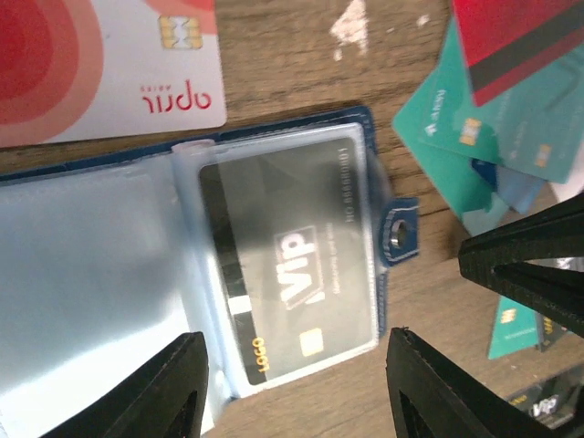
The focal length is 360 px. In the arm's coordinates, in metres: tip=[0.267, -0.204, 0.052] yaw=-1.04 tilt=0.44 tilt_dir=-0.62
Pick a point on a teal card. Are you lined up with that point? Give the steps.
Teal card: pixel (527, 131)
Going straight down, the gripper lands at: (259, 298)
Offset right in the picture: about 0.140 m
Offset up in the picture: about 0.055 m
Picture right, in the arm's axes = (cos(yaw), sin(yaw)) = (cos(-1.04), sin(-1.04)) = (0.506, -0.862)
Picture up, in the arm's axes = (-sin(yaw), cos(yaw)) = (0.862, 0.506)
Move = offset right * picture right + offset up * picture up = 0.140 * (0.506, -0.862) + 0.055 * (0.862, 0.506) = (0.118, -0.093) m
Target = tip + move = (0.267, -0.204) + (0.118, -0.093) = (0.385, -0.297) m
Length of the move = sqrt(0.118^2 + (-0.093)^2) = 0.150 m
Lined up (within 0.02 m)? 0.150 >= 0.02, so no
